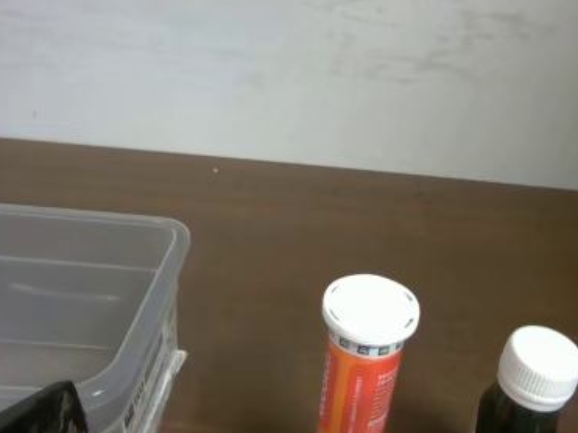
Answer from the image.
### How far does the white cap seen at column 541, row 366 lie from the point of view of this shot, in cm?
18.0

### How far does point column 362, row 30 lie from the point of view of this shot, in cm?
56.0

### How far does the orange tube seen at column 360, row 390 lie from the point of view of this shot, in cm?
17.3

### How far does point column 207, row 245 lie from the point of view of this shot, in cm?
45.9

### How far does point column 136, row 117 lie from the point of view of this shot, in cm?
63.0

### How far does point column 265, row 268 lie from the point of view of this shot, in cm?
43.1

